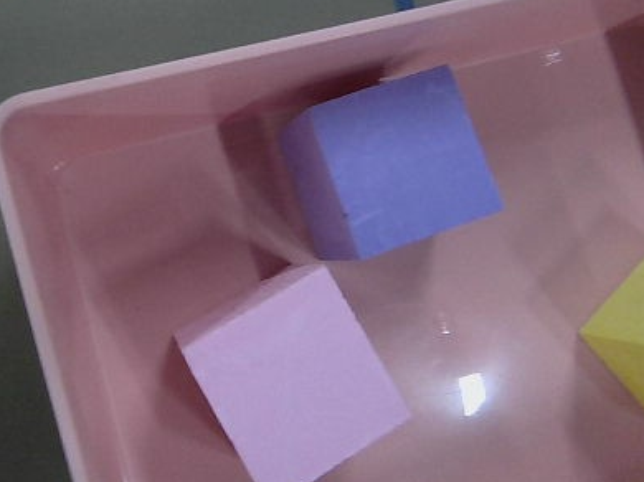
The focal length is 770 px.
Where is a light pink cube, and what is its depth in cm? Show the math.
Location: (303, 393)
Edge pixels: (219, 422), (365, 338)
Size in pixels = √((365 − 219)² + (422 − 338)²) = 168 px
Real size ≈ 6.1 cm
Distance from the camera = focal length × real size / size in pixels = 770 × 6.1 / 168 = 28.0 cm
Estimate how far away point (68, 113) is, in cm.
25.6
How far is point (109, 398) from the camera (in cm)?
31.9
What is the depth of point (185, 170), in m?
0.335
